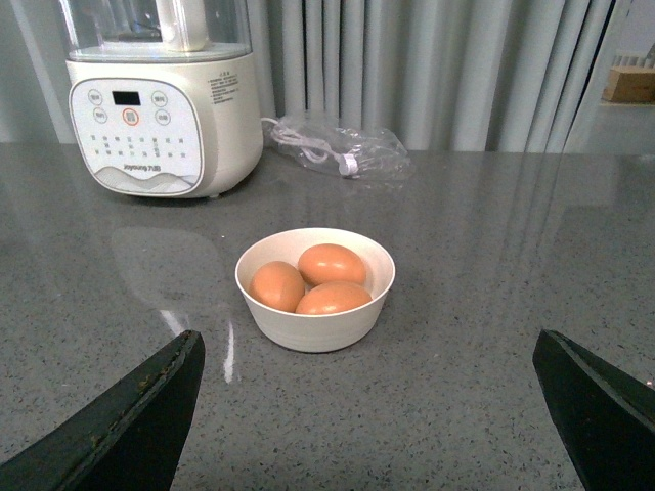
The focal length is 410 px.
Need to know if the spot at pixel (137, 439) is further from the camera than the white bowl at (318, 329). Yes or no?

no

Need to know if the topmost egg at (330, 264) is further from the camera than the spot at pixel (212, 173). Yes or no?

no

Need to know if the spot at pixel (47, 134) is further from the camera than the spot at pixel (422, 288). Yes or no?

yes

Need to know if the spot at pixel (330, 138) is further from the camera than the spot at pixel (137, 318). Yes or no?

yes

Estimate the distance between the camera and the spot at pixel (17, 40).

Around 667 mm.

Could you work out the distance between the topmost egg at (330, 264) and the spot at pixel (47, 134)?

Somewhere around 715 mm.

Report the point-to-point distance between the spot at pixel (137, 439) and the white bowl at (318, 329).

Approximately 200 mm.

